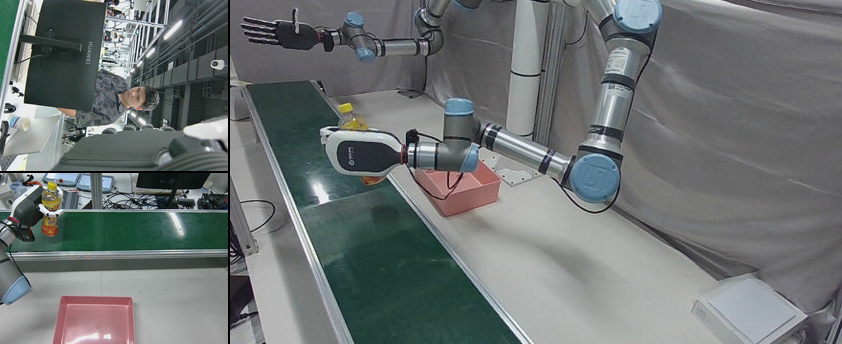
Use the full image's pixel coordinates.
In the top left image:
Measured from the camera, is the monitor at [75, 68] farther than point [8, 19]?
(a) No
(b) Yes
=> (b) Yes
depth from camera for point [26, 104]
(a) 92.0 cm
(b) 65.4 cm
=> (a) 92.0 cm
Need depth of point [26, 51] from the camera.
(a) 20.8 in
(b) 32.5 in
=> (b) 32.5 in
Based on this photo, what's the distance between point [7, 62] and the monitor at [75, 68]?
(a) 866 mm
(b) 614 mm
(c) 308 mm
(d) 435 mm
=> (d) 435 mm
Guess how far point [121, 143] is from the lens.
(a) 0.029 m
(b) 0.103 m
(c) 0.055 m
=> (b) 0.103 m
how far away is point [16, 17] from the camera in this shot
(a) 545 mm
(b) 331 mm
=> (b) 331 mm
